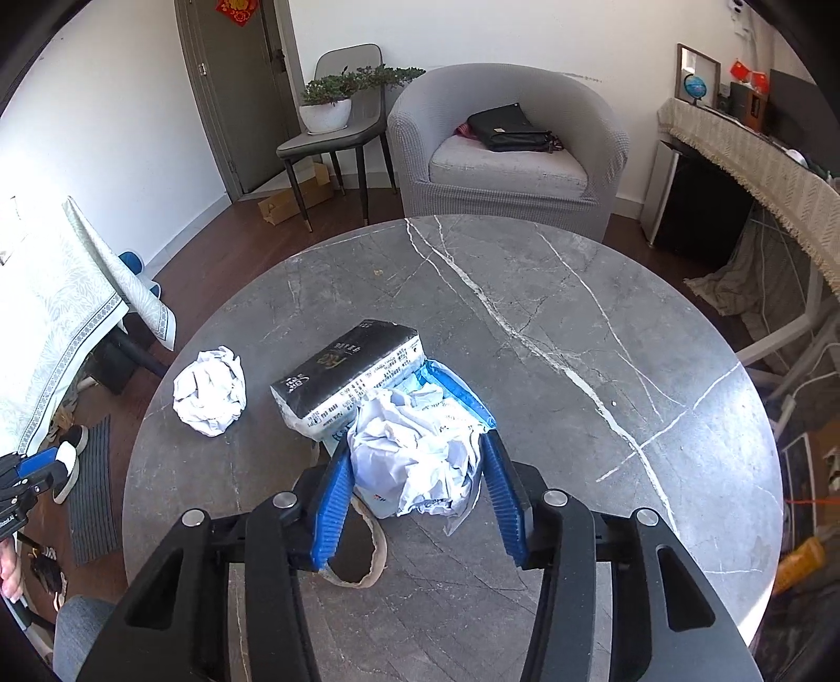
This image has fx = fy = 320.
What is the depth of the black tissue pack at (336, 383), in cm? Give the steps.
Actual span ≈ 7.6 cm
Endpoints: (284, 420), (415, 330)
Apparent span = √((415 − 284)² + (420 − 330)²) = 159 px
Distance from the camera = focal length × actual span / apparent span = 320 × 7.6 / 159 = 15.3 cm
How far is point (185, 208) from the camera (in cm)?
151.9
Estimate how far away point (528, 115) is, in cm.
95.1
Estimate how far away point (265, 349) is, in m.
0.216
